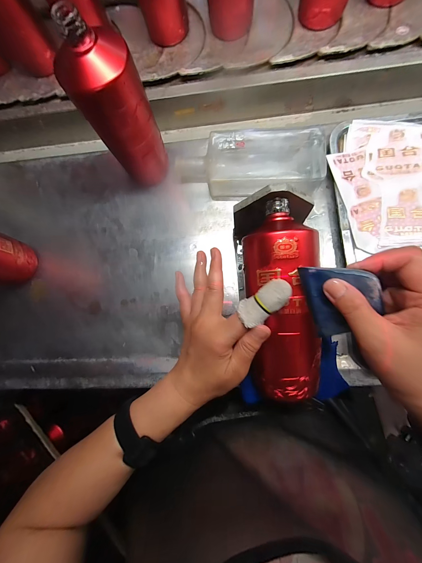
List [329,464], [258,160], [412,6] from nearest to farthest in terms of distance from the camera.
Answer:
1. [329,464]
2. [258,160]
3. [412,6]

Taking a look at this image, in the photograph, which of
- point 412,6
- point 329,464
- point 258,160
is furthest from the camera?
point 412,6

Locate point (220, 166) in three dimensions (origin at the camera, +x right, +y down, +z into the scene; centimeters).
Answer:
(1.5, -17.6, 35.2)

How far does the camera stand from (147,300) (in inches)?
15.09

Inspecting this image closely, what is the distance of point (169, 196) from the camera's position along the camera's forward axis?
1.352 ft

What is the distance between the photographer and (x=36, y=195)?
18.46 inches

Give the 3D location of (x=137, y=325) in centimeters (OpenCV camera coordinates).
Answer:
(-12.2, 7.3, 37.9)

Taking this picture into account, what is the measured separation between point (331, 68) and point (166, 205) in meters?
0.343

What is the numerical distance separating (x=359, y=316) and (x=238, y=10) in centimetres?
52.0

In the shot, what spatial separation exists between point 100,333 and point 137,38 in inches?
22.21

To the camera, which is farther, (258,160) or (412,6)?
(412,6)

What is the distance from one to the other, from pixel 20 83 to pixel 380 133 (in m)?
0.689

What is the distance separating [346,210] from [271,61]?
28.7cm

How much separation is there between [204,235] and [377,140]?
0.315 m

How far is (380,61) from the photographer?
362 millimetres

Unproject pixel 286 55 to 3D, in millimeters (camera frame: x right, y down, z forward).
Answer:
(127, -377, 383)

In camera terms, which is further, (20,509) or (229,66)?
(229,66)

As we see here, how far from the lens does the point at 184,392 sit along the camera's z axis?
0.817 ft

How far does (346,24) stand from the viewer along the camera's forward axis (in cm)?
39.2

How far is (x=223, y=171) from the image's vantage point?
352 mm

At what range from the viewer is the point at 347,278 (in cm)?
19.7

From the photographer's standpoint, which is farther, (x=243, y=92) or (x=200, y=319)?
(x=243, y=92)

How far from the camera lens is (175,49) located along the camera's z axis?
1.393ft
